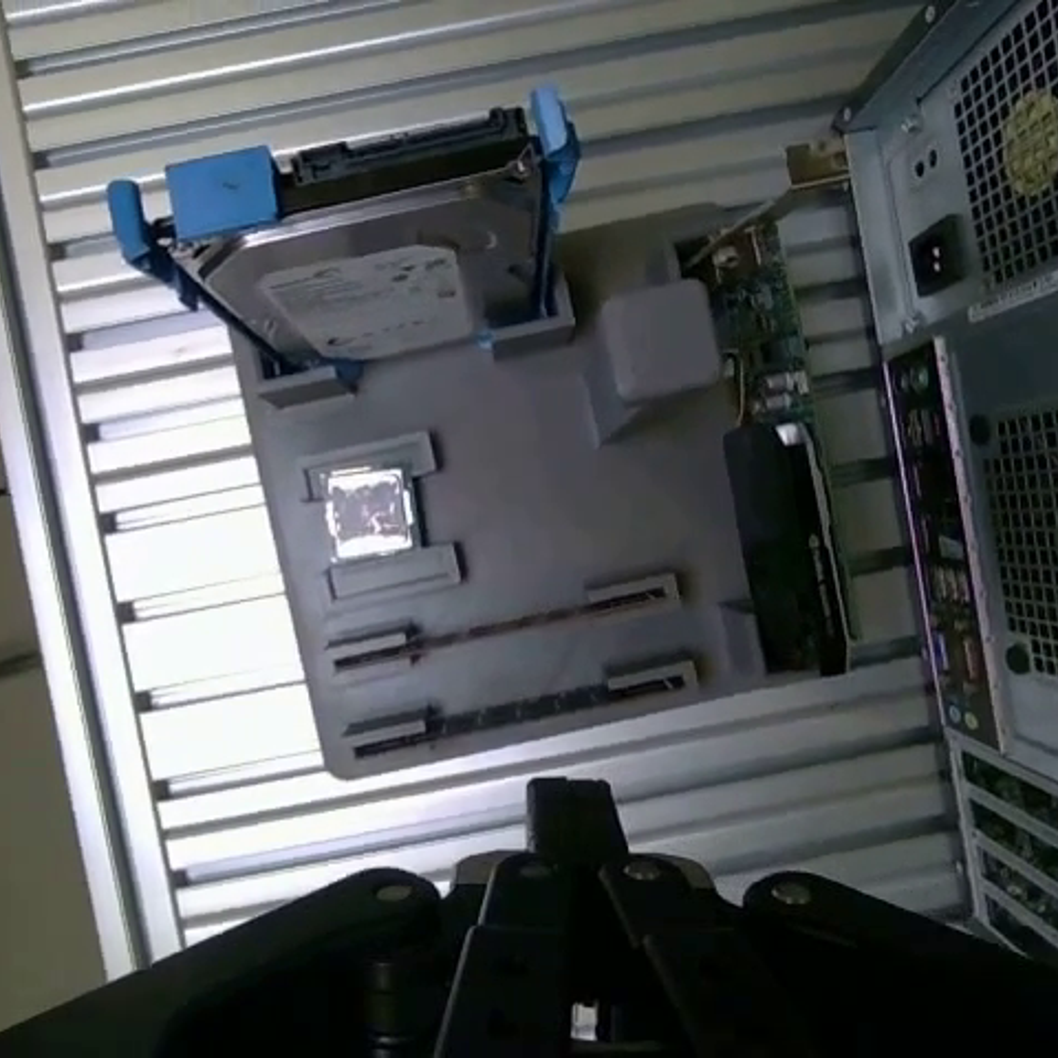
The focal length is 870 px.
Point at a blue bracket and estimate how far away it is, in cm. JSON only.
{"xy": [217, 188], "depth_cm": 21.4}
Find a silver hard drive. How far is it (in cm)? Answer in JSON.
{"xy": [362, 285], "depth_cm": 27.1}
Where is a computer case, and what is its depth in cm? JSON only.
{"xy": [1056, 263], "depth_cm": 25.1}
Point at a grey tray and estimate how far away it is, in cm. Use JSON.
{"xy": [527, 497], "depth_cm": 36.7}
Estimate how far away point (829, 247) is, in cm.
37.3
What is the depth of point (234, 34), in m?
0.371
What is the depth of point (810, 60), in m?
0.371
